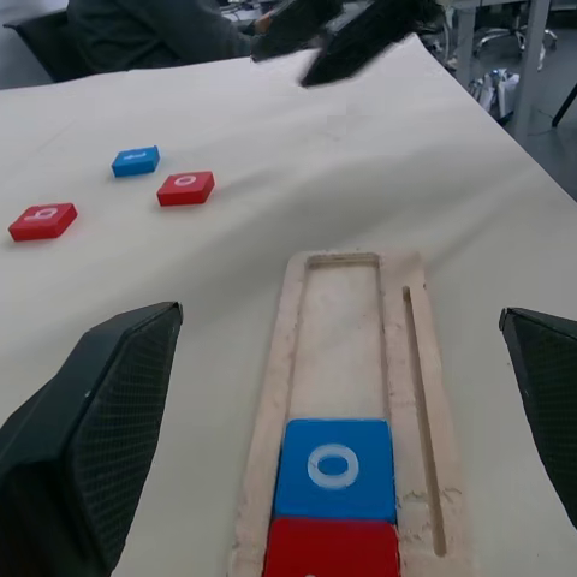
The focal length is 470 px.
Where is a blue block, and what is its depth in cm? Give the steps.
Pixel: (335, 471)
Opposite edges: (279, 471), (393, 471)
Size in the image = 393 − 279 = 114 px
Real size ≈ 2.9 cm
Distance from the camera = focal length × real size / size in the image = 470 × 2.9 / 114 = 12.0 cm
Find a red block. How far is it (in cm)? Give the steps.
Pixel: (303, 546)
Opposite edges: (268, 547), (397, 547)
Size in the image = 397 − 268 = 129 px
Real size ≈ 2.9 cm
Distance from the camera = focal length × real size / size in the image = 470 × 2.9 / 129 = 10.6 cm
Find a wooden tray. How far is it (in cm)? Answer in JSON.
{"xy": [354, 349], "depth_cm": 16.4}
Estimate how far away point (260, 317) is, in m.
0.191
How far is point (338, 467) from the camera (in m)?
0.122
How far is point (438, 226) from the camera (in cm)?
23.2
